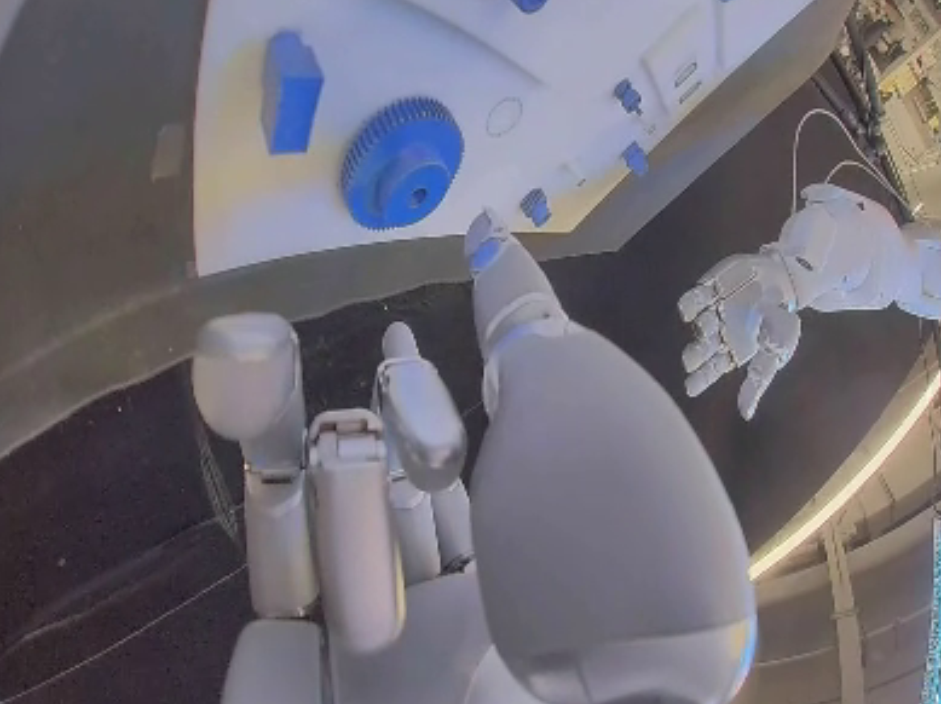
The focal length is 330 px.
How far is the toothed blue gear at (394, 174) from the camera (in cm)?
12.9
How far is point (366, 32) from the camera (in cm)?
8.0
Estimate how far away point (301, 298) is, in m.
0.186
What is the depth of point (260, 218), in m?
0.113
